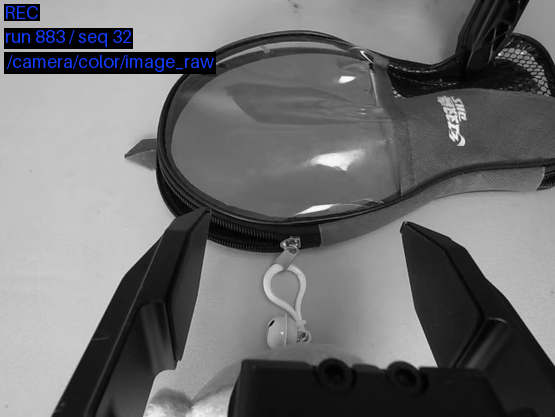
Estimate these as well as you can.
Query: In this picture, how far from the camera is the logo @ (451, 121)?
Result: ~8.6 inches
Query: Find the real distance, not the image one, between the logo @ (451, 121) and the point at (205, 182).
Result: ~6.4 inches
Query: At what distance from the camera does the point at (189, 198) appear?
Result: ~8.1 inches
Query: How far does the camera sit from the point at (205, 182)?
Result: ~8.5 inches
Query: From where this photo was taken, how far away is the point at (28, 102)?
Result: ~10.6 inches
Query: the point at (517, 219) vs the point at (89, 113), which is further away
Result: the point at (89, 113)
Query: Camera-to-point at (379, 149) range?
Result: ~8.5 inches
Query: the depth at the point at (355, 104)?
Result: ~9.1 inches
